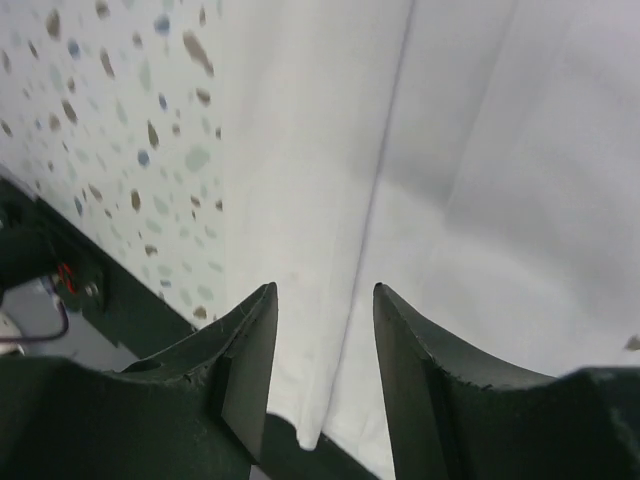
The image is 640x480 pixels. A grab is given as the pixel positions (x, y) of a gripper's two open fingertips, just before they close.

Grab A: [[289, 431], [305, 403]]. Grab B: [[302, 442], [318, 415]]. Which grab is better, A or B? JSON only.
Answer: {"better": "B", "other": "slips"}

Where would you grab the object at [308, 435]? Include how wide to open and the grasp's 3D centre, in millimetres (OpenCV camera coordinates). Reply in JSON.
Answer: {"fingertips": [[287, 413], [329, 451]], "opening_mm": 46, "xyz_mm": [-16, 158, 332]}

